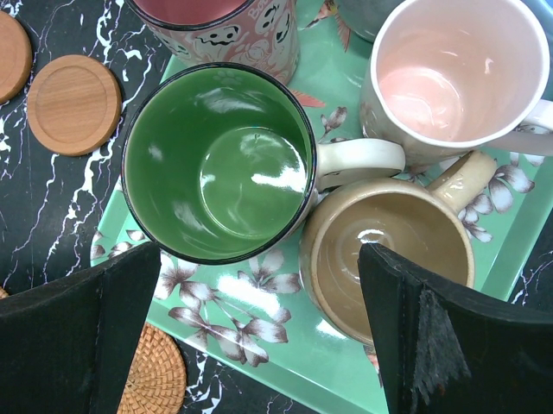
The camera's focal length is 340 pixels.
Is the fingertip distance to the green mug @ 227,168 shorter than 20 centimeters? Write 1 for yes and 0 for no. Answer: 1
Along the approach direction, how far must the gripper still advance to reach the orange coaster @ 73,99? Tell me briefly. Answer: Around 18.7 centimeters forward.
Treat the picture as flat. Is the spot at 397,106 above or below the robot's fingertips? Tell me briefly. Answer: The spot at 397,106 appears above the robot's fingertips in the picture.
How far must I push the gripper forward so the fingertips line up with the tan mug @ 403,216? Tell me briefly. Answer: About 5.2 centimeters along the axis.
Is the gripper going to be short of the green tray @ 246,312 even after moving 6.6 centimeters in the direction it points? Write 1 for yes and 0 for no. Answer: 0
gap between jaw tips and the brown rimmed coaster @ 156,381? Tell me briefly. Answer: Distance is 21.0 centimeters.
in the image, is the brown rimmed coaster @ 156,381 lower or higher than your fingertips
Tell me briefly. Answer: In the image, the brown rimmed coaster @ 156,381 appears lower than the fingertips.
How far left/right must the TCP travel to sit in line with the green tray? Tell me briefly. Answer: From here, 1.6 centimeters to the left.
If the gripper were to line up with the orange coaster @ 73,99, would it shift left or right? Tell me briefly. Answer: left
